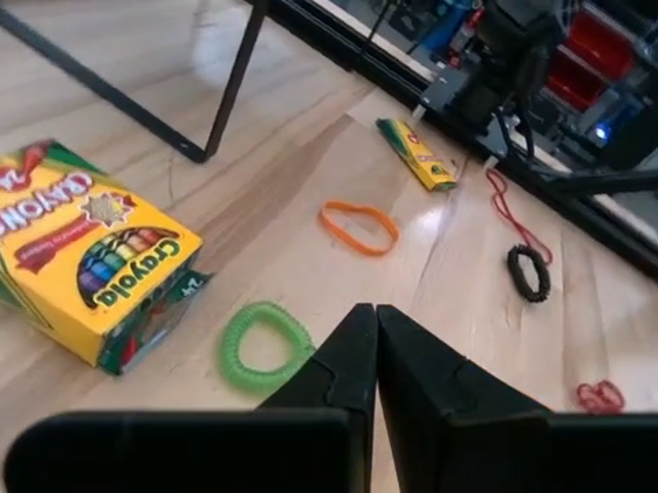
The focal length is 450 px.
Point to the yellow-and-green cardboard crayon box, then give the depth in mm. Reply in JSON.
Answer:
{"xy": [66, 254], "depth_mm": 191}

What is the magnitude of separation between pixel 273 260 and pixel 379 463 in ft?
0.429

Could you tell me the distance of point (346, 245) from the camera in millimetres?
320

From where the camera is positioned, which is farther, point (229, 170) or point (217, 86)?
point (217, 86)

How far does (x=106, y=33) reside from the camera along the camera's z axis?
36.3cm

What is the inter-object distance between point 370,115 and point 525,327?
27.2 cm

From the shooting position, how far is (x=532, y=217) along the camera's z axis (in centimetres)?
50.5

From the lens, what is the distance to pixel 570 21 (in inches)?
18.65

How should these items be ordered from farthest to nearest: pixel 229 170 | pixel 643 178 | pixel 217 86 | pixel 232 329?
pixel 643 178, pixel 217 86, pixel 229 170, pixel 232 329

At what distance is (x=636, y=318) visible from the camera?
1.497 feet

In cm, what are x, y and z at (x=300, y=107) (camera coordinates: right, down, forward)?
(-2.7, -13.3, 42.7)

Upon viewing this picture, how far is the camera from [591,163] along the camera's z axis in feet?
11.492

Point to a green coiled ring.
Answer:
(266, 344)

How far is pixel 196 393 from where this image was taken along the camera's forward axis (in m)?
0.203

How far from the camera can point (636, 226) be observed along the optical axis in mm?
635

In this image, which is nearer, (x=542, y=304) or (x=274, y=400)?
(x=274, y=400)

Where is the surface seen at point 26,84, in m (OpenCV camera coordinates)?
(-0.193, -0.104, 0.285)

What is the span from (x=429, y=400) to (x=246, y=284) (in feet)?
0.674

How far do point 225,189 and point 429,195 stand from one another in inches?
8.20
